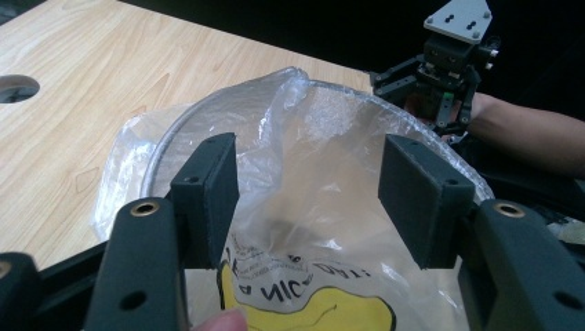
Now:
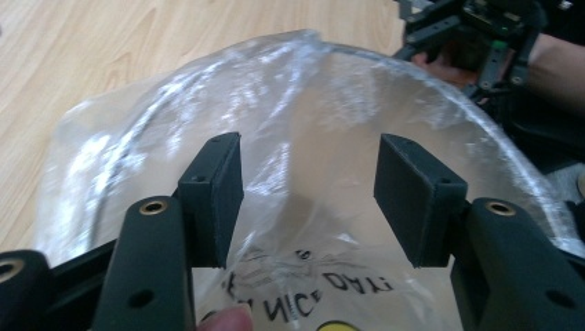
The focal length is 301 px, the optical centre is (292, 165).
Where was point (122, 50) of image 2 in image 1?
[139, 103]
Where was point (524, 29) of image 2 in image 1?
[465, 85]
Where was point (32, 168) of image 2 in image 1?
[52, 194]
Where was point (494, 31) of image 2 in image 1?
[443, 85]
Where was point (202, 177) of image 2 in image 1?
on the gripper
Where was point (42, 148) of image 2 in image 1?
[63, 178]
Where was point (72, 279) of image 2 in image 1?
on the gripper
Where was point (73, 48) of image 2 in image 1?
[98, 101]
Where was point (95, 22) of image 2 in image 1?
[118, 82]
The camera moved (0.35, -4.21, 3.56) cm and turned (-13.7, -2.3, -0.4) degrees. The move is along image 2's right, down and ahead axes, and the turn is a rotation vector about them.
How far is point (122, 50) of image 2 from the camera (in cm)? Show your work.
Match in image 1: (139, 103)
Lens distortion: small
Without the rotation = (139, 103) rotated by (13.7, 2.3, 0.4) degrees = (143, 24)
Parallax in y = 24 - 50 = -26 px
Pixels from centre = 24 - 165 = -141 px
Depth = (focal length × move down - pixels from centre × move ahead) / parallax = (301 × (-4.21) - (-141) × 3.56) / (-26) = (-1267.21 - (-501.96)) / (-26) = -765.25 / (-26) = 29.4 cm
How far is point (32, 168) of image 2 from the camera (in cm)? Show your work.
Match in image 1: (52, 194)
Lens distortion: small
Without the rotation = (52, 194) rotated by (13.7, 2.3, 0.4) degrees = (70, 120)
Parallax in y = 120 - 168 = -48 px
Pixels from centre = 120 - 165 = -45 px
Depth = (focal length × move down - pixels from centre × move ahead) / parallax = (301 × (-4.21) - (-45) × 3.56) / (-48) = (-1267.21 - (-160.2)) / (-48) = -1107.01 / (-48) = 23.1 cm
